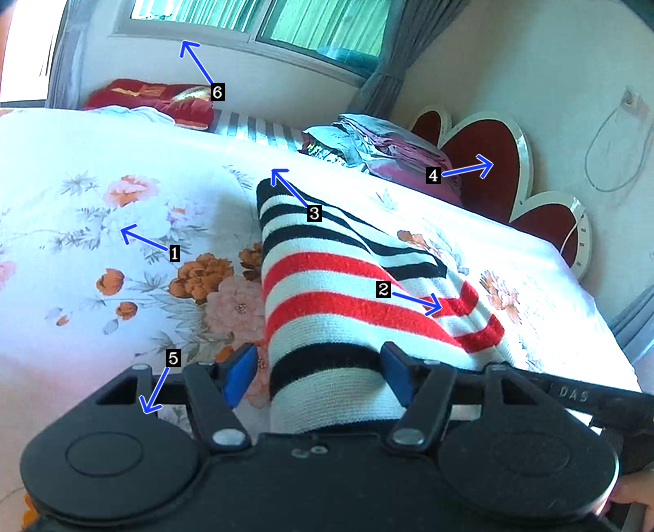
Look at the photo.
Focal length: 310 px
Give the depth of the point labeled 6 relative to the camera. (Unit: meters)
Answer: Maybe 1.195 m.
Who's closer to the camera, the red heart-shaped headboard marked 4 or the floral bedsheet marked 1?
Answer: The floral bedsheet, I think.
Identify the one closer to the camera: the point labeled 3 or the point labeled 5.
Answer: The point labeled 5, it seems.
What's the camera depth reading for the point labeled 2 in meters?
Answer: Roughly 0.235 m.
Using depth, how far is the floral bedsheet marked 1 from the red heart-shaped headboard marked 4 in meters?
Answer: Approximately 1.482 m.
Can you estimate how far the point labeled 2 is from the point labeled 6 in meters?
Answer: I get 1.842 m.
